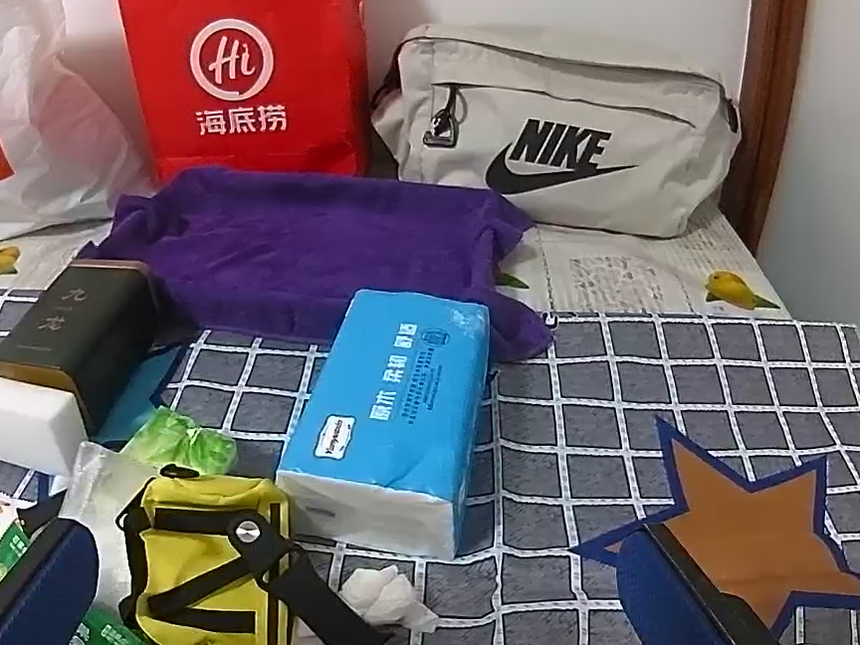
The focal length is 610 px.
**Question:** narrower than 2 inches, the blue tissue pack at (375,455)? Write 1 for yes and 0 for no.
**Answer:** 0

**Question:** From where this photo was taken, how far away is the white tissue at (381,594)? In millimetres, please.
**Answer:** 271 millimetres

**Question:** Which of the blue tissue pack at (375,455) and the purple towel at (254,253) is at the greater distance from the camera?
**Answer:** The purple towel

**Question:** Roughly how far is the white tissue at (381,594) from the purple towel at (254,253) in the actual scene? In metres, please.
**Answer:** 0.352 metres

